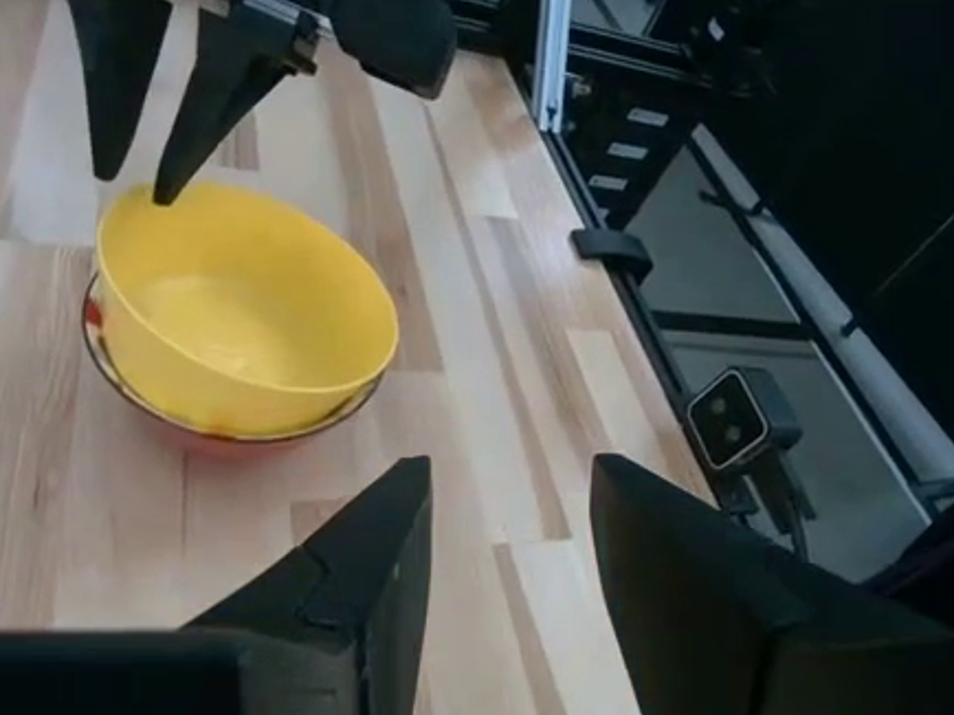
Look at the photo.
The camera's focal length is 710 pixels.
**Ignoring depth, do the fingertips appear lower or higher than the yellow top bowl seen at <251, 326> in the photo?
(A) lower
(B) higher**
A

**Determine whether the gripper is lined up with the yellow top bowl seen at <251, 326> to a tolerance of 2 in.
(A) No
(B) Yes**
A

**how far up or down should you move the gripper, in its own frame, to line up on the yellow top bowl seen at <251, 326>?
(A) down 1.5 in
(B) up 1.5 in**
A

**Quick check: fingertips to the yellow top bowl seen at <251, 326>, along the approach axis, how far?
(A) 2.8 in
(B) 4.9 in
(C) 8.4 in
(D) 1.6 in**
C

